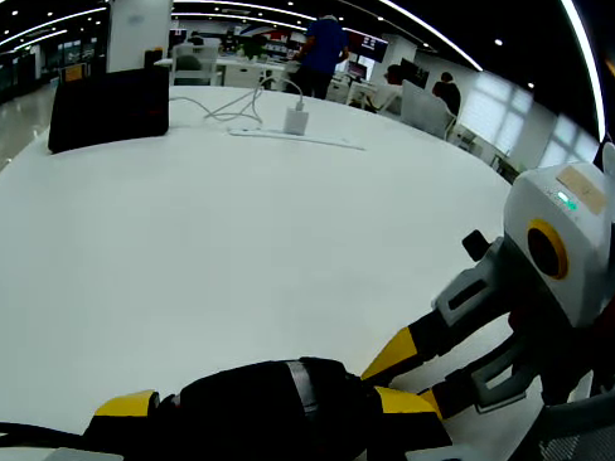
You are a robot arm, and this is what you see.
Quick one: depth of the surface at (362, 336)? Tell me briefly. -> Maybe 18 centimetres.
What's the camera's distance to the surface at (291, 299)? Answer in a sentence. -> I'd say 19 centimetres.
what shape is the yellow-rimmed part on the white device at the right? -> It's round, like a ring with a dark centre.
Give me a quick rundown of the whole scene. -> It's a wide-angle view over a mostly empty white surface in an open office, with a black rectangular object and a white block with cables toward the far side. Gripper parts in black, grey and yellow show at the bottom and right. People and desks are in the background under bright strip lights.
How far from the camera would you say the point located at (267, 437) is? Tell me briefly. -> Approximately 6 centimetres.
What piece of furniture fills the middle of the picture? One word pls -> Table
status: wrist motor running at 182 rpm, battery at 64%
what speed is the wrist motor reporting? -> The wrist motor is reporting 182 rpm.
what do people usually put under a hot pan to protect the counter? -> A trivet or heat mat
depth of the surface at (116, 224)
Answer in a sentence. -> The surface at (116, 224) sits about 20 centimetres away.
